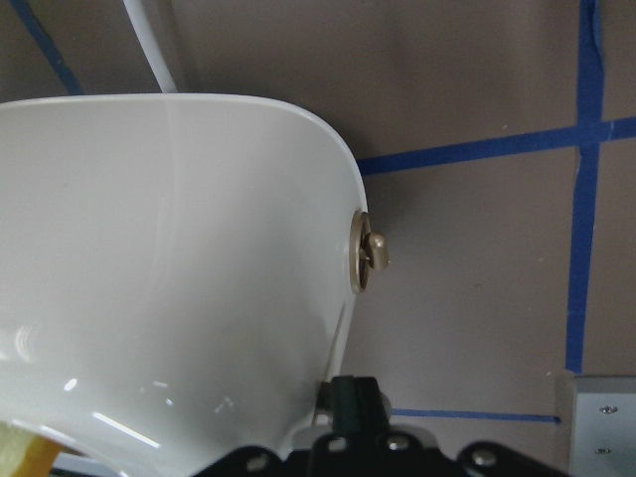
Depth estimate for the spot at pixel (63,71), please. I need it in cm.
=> 23.7 centimetres
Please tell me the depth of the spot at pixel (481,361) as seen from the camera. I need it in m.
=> 0.323 metres
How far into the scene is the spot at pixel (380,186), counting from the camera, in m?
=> 0.243 metres
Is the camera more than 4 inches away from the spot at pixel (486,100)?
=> Yep
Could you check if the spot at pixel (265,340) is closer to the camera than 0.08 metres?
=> Nope
